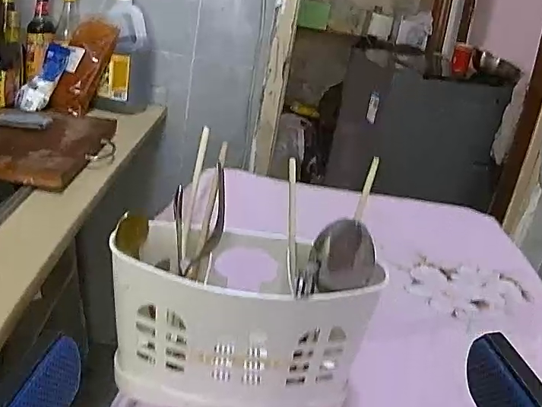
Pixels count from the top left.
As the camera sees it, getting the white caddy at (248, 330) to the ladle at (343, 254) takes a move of 6 cm right, 5 cm up and 1 cm forward.
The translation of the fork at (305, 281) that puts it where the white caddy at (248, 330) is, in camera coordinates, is 4 cm left, 3 cm down and 0 cm back.
